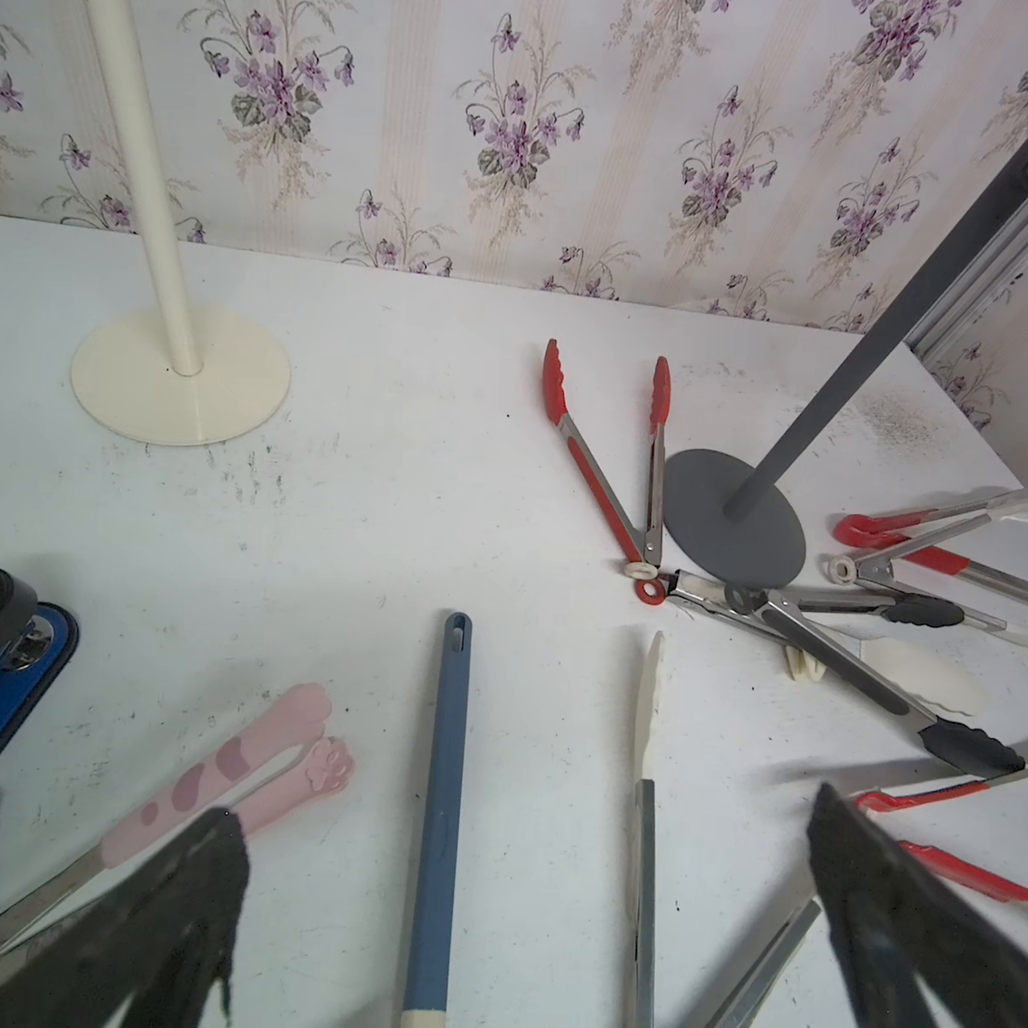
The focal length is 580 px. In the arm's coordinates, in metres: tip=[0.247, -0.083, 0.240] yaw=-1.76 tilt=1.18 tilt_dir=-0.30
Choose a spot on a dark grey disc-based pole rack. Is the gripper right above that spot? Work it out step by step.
Dark grey disc-based pole rack: at (731, 519)
Going straight down, the gripper lands at: (398, 954)
Error right in the image ≈ 0.237 m
Error up in the image ≈ 0.286 m
Image right, in the arm's axes = (cos(yaw), sin(yaw)) = (cos(-1.76), sin(-1.76)) = (-0.188, -0.982)
Image up, in the arm's axes = (-sin(yaw), cos(yaw)) = (0.982, -0.188)
Move = error right × image right + error up × image up = 0.237 × (-0.188, -0.982) + 0.286 × (0.982, -0.188) = (0.236, -0.287) m
Target = tip + move = (0.247, -0.083) + (0.236, -0.287) = (0.483, -0.370) m
Length of the move = √(0.236² + (-0.287)²) = 0.372 m
Lined up (within 0.02 m)? 0.372 ≥ 0.02, so no
